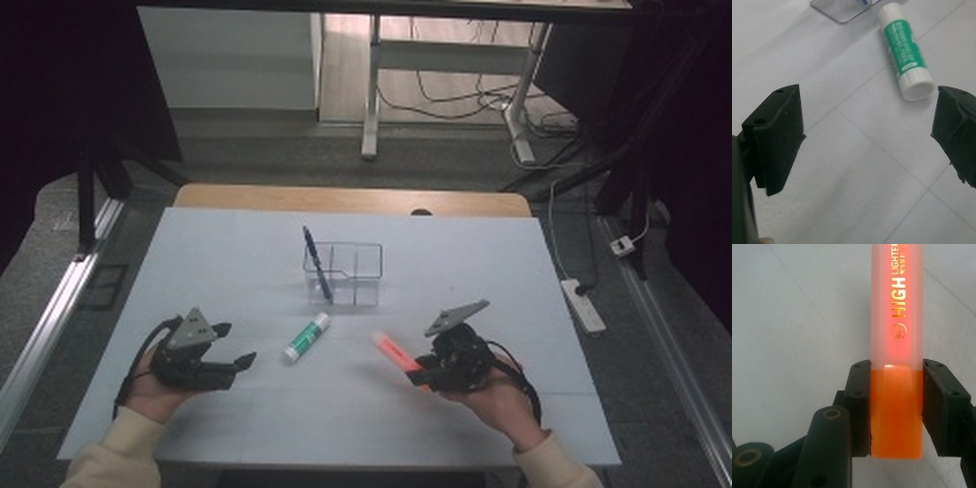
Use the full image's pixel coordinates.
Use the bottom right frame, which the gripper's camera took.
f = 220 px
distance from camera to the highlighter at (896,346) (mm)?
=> 81 millimetres
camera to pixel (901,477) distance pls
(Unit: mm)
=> 139 millimetres
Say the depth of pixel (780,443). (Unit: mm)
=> 166 millimetres
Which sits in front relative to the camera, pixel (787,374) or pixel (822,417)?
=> Pixel (822,417)
